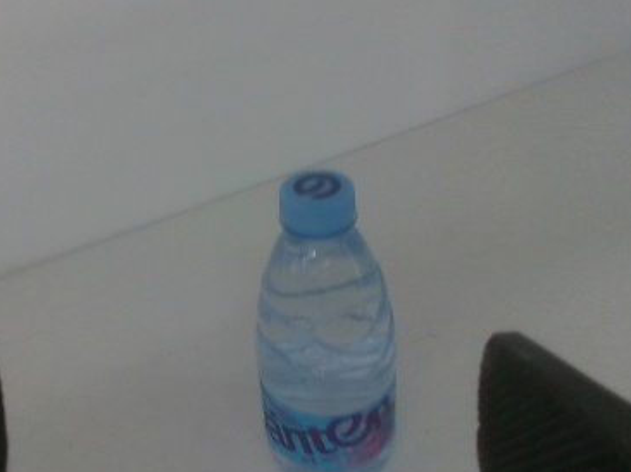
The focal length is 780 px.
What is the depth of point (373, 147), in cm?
68.5
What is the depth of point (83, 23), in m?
0.517
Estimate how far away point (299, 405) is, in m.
0.357
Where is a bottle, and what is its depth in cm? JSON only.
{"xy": [324, 309], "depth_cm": 33.2}
